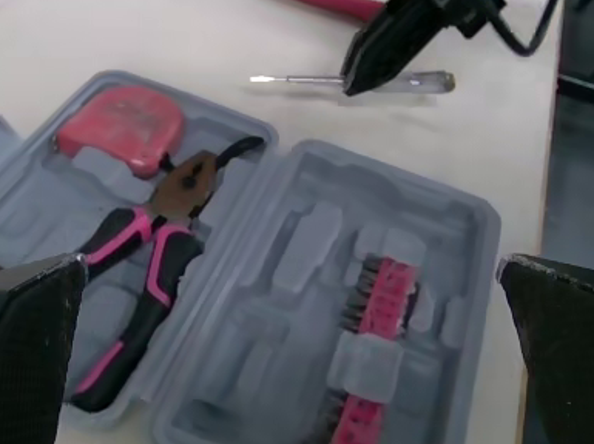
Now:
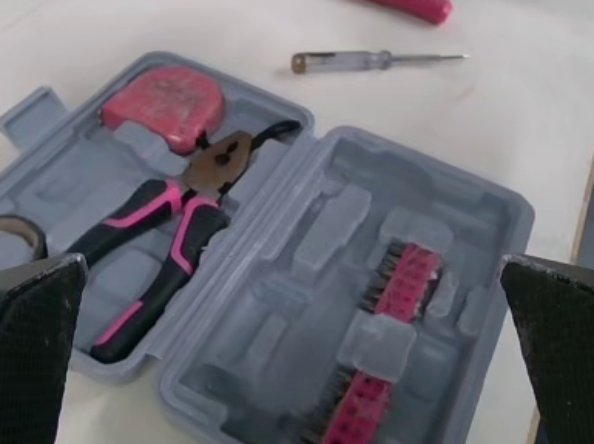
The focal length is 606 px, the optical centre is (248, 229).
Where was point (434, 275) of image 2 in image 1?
[412, 288]
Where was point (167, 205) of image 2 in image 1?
[137, 235]
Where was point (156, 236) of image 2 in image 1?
[128, 269]
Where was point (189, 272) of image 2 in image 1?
[167, 304]
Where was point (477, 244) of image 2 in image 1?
[448, 253]
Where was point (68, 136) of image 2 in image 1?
[25, 166]
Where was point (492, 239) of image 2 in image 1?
[462, 247]
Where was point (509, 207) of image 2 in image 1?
[476, 213]
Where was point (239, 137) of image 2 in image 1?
[204, 158]
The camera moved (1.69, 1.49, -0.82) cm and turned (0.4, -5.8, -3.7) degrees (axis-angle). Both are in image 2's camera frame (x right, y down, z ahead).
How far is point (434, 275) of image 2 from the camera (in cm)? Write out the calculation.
In image 1: (412, 288)
Lens distortion: small
Without the rotation = (412, 288) rotated by (-0.4, 5.8, 3.7) degrees = (476, 307)
Shift in x = 476 - 434 = 42 px
Pixels from centre = 476 - 248 = 228 px
Depth = (focal length * move right - pixels from centre * move ahead) / shift = (606 * 1.69 - 228 * (-0.82)) / 42 = (1024.14 - (-186.96)) / 42 = 1211.1 / 42 = 28.8 cm
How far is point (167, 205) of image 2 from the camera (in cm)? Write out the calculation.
In image 1: (137, 235)
Lens distortion: small
Without the rotation = (137, 235) rotated by (-0.4, 5.8, 3.7) degrees = (199, 234)
Shift in x = 199 - 167 = 32 px
Pixels from centre = 199 - 248 = -49 px
Depth = (focal length * move right - pixels from centre * move ahead) / shift = (606 * 1.69 - (-49) * (-0.82)) / 32 = (1024.14 - 40.18) / 32 = 983.96 / 32 = 30.7 cm
